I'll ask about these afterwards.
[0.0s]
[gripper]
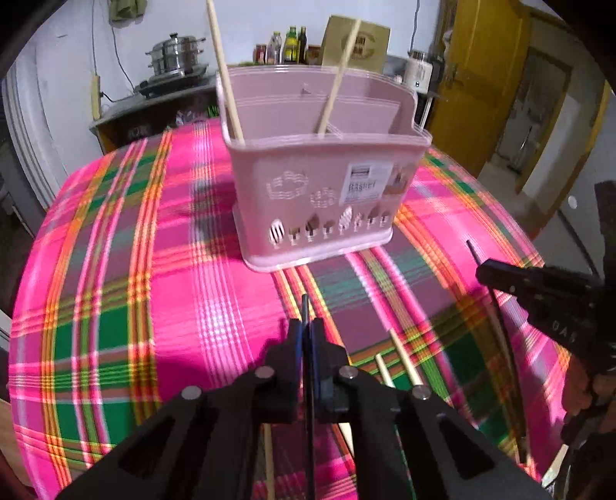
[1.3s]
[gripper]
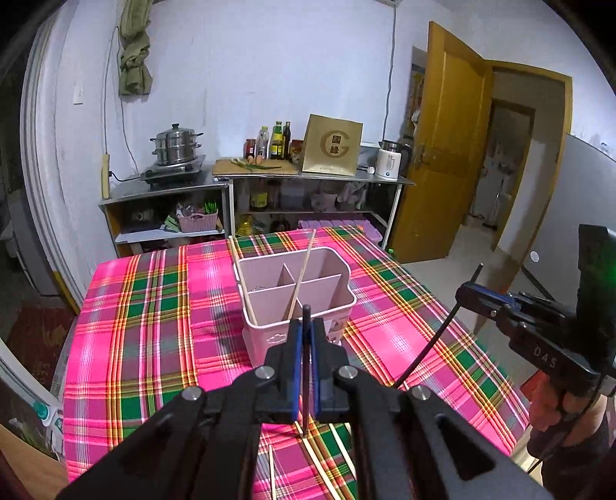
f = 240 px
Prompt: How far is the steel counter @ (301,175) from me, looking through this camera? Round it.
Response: 1.13 m

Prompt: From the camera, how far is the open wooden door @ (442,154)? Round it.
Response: 1.34 m

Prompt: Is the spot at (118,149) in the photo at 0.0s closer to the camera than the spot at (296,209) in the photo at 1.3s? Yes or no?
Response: Yes

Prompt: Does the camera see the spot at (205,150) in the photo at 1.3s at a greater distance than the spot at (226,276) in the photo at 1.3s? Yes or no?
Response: Yes

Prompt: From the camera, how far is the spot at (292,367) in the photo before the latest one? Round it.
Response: 0.08 m

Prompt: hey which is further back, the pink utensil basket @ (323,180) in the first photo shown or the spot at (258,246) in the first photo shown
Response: The spot at (258,246) in the first photo shown

